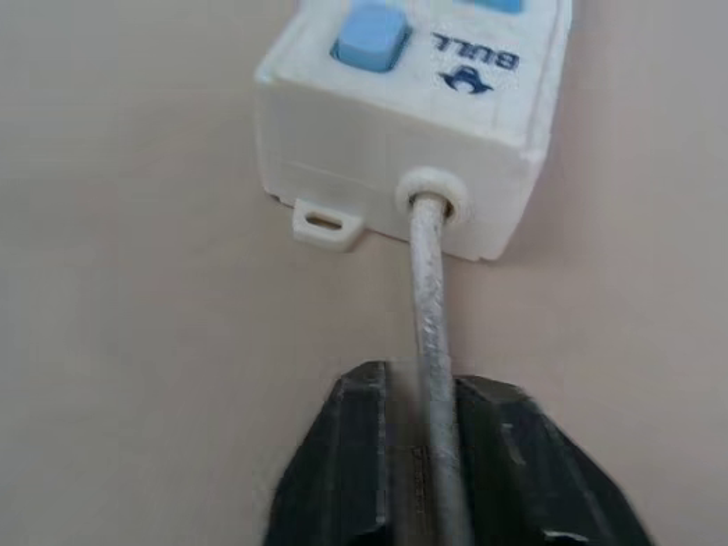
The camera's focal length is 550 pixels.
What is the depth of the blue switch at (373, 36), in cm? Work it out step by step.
Actual span: about 1.3 cm
Endpoints: (344, 23), (402, 49)
Span in the image = sqrt((402 - 344)^2 + (49 - 23)^2) = 64 px
Depth = focal length * actual span / span in the image = 550 * 1.3 / 64 = 11.2 cm
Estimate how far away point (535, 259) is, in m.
0.14
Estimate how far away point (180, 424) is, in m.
0.11
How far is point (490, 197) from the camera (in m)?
0.12
